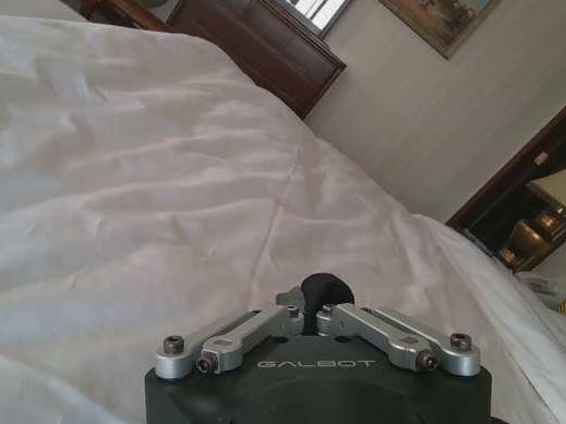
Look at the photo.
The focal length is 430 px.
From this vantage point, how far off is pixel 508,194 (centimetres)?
329.9 cm, roughly.

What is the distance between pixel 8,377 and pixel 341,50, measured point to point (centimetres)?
It's about 330.3 cm.

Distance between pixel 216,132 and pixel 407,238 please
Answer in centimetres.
Estimated: 63.2 cm.

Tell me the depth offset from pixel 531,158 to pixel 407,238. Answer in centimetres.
Approximately -206.8 cm.

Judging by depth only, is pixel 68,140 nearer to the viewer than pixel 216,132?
yes

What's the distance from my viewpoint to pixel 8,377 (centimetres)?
Maybe 23.4 cm.

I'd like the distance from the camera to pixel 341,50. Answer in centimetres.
Roughly 320.9 cm from the viewpoint.

